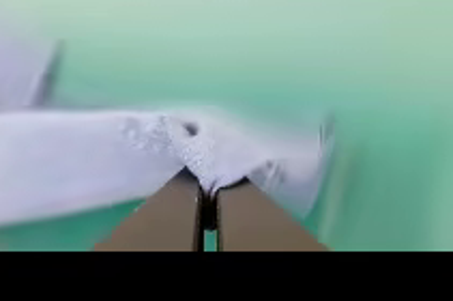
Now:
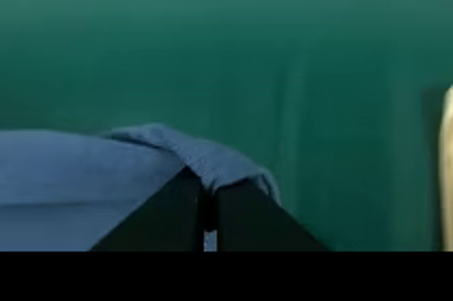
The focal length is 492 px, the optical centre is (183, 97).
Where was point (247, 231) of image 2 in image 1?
on the gripper
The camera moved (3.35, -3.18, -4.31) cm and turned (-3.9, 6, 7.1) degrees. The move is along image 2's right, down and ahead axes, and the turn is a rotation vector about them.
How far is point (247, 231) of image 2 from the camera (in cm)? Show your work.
Match in image 1: it moves with the camera, so can't triangulate
Estimated depth ~ 11.1 cm
